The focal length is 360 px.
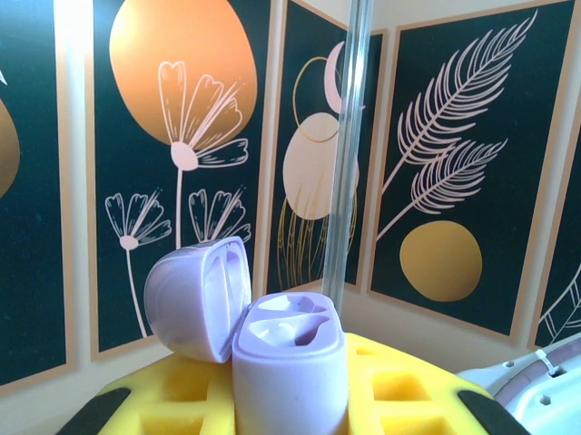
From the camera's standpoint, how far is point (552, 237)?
640 millimetres

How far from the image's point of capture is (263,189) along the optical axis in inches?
28.70

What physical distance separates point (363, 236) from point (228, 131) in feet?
1.443

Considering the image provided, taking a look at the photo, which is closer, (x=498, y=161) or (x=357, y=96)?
(x=498, y=161)

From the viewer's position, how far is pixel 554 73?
61.6cm

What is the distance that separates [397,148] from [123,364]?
2.274 ft

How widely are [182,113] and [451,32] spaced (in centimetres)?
56.1

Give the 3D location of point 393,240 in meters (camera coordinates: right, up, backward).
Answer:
(0.248, -0.050, -0.848)

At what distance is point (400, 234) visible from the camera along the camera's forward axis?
83.4cm

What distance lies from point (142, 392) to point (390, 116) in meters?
0.846

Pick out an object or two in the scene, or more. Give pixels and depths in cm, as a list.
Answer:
- case (290,362): 5.5 cm

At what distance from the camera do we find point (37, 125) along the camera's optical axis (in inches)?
16.86

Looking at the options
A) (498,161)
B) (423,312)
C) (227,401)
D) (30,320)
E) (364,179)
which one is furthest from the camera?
(364,179)

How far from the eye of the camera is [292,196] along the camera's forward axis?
0.797 meters

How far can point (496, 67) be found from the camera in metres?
0.673

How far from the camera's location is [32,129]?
42.4 centimetres

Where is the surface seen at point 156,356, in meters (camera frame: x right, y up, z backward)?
(-0.224, -0.233, -0.607)

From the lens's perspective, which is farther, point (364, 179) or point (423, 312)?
point (364, 179)
